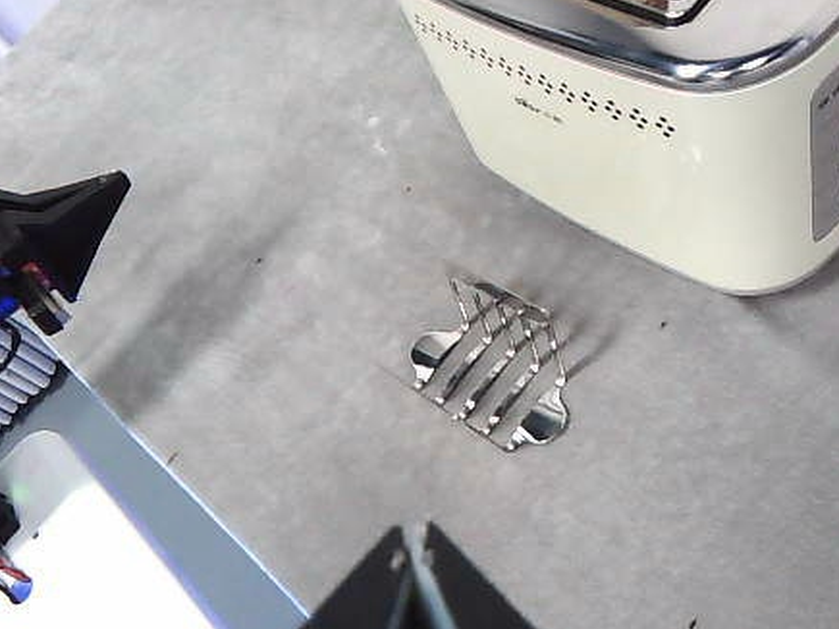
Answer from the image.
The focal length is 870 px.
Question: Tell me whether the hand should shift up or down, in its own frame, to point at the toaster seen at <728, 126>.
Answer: Up

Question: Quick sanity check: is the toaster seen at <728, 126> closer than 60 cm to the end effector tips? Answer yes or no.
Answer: Yes

